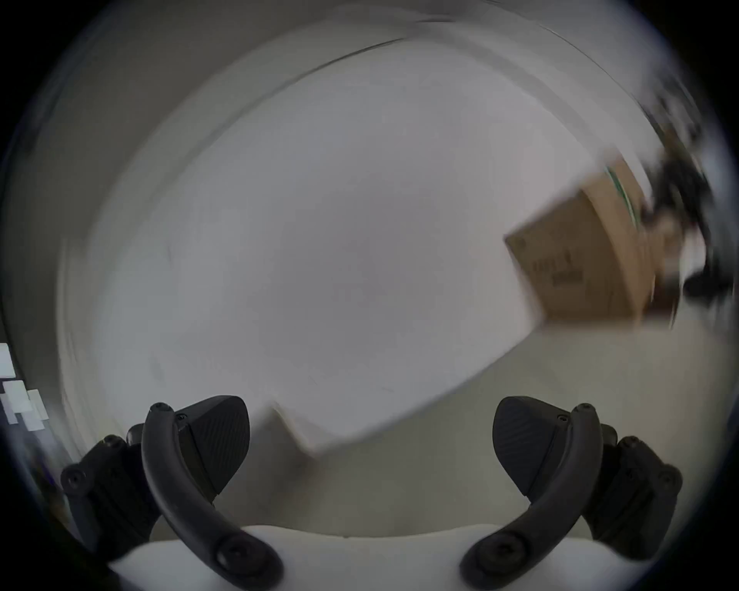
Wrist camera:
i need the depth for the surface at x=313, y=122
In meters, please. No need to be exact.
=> 1.14 meters
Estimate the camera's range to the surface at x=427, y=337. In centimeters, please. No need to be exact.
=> 101 centimeters
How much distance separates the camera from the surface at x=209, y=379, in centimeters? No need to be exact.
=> 111 centimeters
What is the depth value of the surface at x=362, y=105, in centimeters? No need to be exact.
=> 112 centimeters
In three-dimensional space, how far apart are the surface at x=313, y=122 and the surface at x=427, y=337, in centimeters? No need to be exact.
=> 153 centimeters
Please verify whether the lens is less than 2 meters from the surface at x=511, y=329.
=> yes
